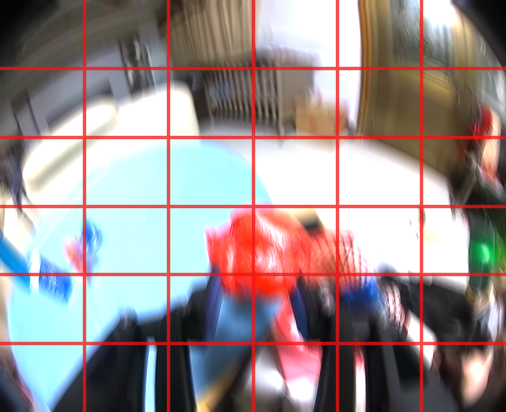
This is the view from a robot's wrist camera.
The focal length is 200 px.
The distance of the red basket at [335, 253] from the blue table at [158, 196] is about 38.8 centimetres.
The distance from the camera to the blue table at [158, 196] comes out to 38.6 centimetres.
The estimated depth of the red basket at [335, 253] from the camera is 35.8 centimetres.
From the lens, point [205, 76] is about 199.5 centimetres away.
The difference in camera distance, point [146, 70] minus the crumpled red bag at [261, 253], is 294.8 centimetres.
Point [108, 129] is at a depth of 57.4 centimetres.
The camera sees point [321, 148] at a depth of 173.9 centimetres.
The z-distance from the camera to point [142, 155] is 58.4 centimetres.
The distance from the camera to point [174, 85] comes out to 327.5 centimetres.
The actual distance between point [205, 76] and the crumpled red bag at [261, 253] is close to 271.8 centimetres.
